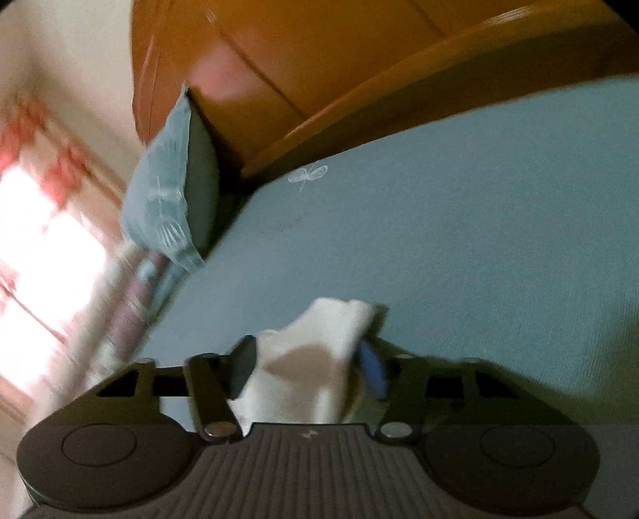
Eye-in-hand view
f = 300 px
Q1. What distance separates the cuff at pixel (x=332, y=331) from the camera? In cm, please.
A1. 15.5 centimeters

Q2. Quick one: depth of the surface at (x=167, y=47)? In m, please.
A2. 0.445 meters

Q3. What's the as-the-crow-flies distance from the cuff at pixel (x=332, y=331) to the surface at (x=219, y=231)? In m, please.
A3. 0.578 meters

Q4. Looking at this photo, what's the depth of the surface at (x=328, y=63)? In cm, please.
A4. 28.5 centimeters

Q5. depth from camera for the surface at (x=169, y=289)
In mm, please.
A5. 696 millimeters

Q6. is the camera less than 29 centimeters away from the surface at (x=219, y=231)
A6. nope

